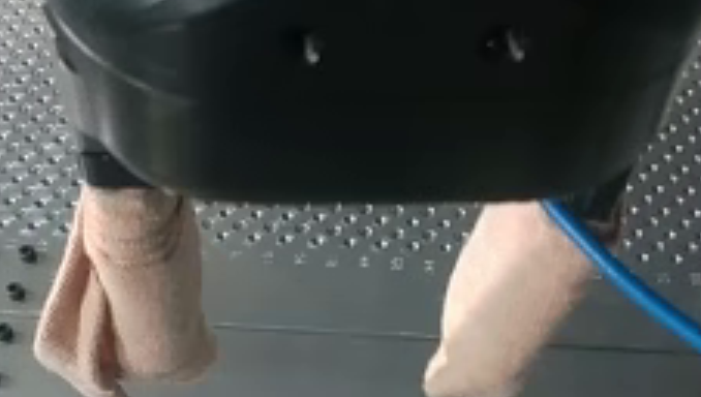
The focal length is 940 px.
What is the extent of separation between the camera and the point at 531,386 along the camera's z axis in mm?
531

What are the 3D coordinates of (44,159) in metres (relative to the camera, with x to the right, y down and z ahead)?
(-0.208, -0.027, 0.633)

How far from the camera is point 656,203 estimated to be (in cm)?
63.9

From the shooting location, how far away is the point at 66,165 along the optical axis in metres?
0.632

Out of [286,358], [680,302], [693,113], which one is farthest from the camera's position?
[693,113]

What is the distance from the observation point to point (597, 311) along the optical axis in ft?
1.875

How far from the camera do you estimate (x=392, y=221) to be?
0.613m

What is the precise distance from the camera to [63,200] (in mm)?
608

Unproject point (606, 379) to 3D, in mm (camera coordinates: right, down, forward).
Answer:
(144, 103, 538)

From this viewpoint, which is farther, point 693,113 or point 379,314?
point 693,113

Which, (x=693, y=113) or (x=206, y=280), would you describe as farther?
(x=693, y=113)

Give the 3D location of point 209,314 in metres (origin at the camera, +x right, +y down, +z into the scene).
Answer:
(-0.083, 0.069, 0.550)

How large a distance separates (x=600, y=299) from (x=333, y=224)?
16.9 centimetres

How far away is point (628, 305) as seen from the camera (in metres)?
0.577

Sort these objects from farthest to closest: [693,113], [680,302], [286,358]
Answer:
[693,113]
[680,302]
[286,358]

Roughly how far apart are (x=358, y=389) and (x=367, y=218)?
132 millimetres

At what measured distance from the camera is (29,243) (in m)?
0.580

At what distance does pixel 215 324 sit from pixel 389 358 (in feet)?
0.339

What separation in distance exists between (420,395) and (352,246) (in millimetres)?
116

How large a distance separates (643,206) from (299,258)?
0.755 ft

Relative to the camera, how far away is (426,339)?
548 mm

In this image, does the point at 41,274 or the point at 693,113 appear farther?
the point at 693,113

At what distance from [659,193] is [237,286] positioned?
11.33 inches
